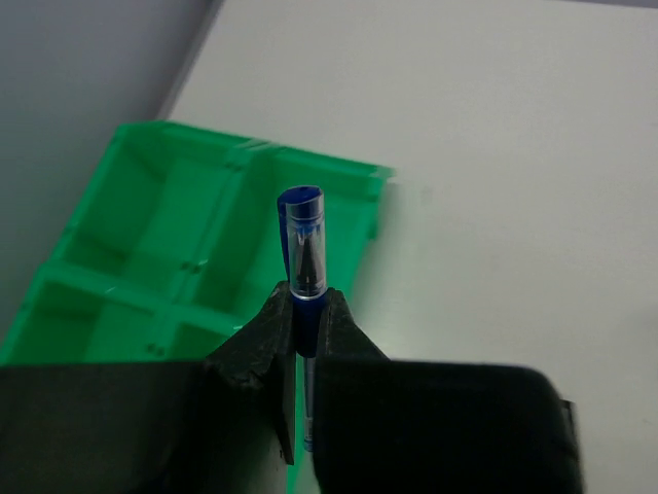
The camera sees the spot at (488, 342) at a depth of 33.4 cm.
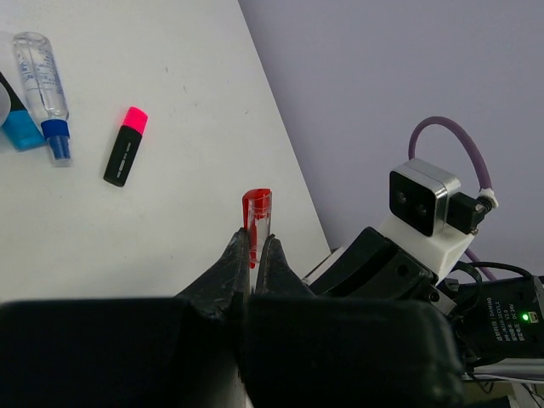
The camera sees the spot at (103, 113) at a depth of 39.4 cm.
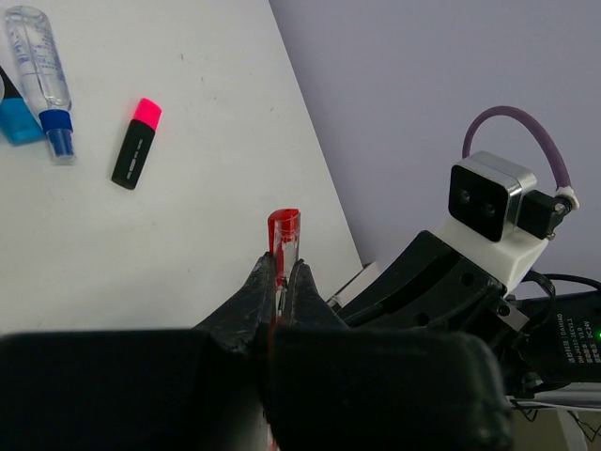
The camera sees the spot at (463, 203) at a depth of 22.3 cm.
